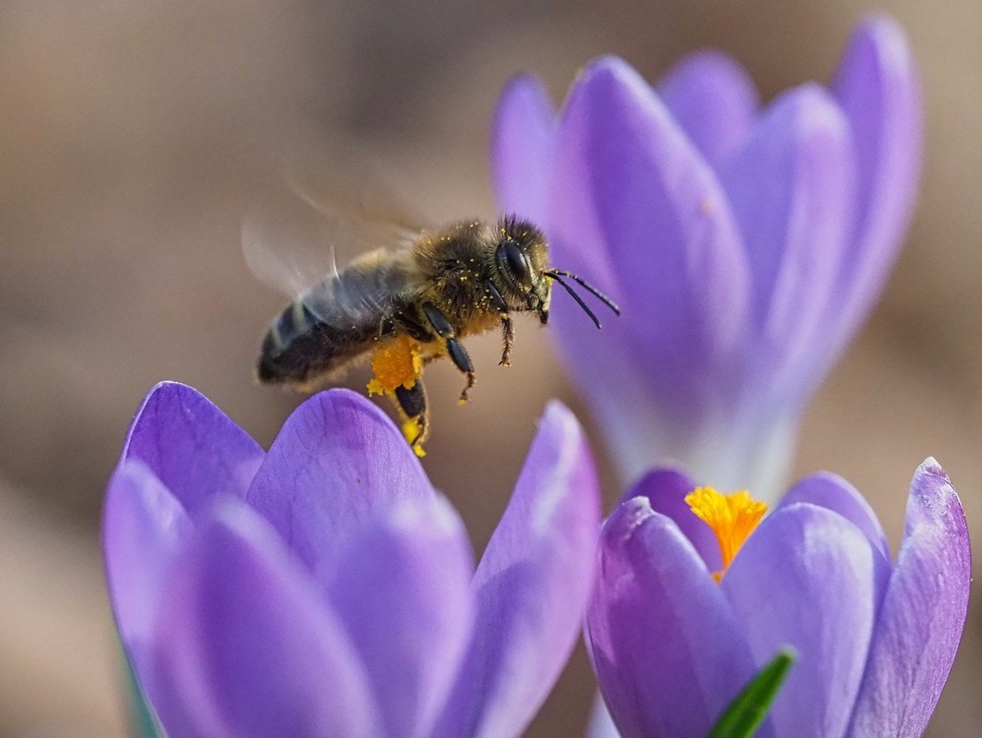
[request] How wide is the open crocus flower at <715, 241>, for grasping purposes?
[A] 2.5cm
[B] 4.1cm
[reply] [A]
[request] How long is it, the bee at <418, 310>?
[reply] 1.4cm
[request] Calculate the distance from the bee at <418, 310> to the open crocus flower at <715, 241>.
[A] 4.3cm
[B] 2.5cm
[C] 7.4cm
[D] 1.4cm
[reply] [D]
